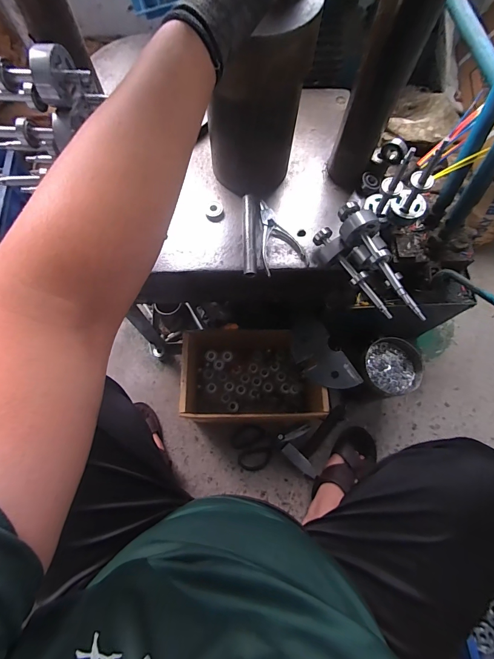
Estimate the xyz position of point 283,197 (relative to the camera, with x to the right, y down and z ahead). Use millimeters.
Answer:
(61, -224, 582)

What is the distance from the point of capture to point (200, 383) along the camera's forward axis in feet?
2.930

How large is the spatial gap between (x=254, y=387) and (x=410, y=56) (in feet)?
2.338

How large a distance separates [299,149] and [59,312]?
1.798ft

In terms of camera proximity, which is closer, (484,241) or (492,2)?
(492,2)

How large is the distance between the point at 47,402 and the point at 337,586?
35.3 cm

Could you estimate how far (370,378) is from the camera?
746 mm

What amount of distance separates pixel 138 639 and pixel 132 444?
0.279 m

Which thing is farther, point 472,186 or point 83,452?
point 472,186

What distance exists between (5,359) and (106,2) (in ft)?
3.609

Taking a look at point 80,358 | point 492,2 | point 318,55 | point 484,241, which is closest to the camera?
point 80,358

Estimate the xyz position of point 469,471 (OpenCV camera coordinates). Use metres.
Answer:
(0.260, 0.166, 0.398)

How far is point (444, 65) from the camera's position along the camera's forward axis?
2.796 ft

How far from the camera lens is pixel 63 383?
208 mm

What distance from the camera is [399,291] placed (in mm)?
434

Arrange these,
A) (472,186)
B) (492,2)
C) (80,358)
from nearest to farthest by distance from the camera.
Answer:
1. (80,358)
2. (472,186)
3. (492,2)

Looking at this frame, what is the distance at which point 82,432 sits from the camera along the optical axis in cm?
22.2

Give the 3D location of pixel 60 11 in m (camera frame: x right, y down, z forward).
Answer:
(-0.195, -0.332, 0.356)

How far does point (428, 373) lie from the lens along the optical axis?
3.167 ft

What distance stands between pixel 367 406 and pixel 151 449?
24.40 inches

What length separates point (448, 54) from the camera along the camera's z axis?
83.2 centimetres

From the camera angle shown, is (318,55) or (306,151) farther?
(318,55)

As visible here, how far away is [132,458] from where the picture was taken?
468 mm
